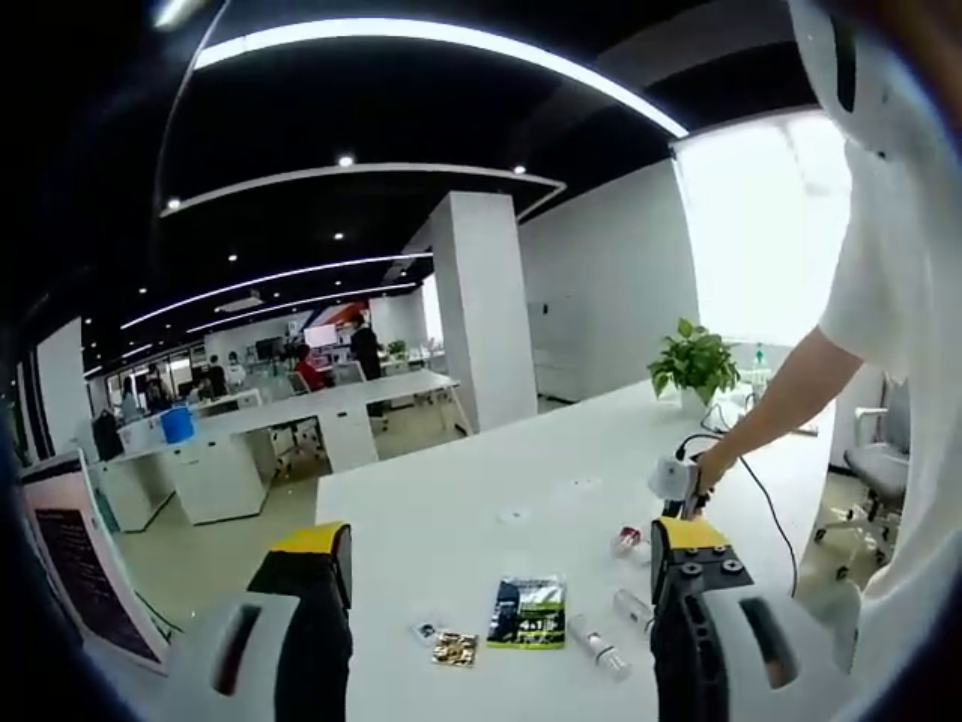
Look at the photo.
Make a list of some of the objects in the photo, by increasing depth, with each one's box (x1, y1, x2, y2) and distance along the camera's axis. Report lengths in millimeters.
- clear plastic bottle: [613, 588, 654, 636]; 352 mm
- green snack packet: [487, 576, 565, 650]; 402 mm
- small red object: [619, 526, 642, 546]; 509 mm
- white desk: [316, 382, 831, 722]; 678 mm
- green potted plant: [648, 317, 740, 415]; 974 mm
- clear plastic bottle: [752, 343, 771, 403]; 1024 mm
- gray office chair: [331, 361, 365, 387]; 3695 mm
- gray office chair: [272, 372, 323, 478]; 3742 mm

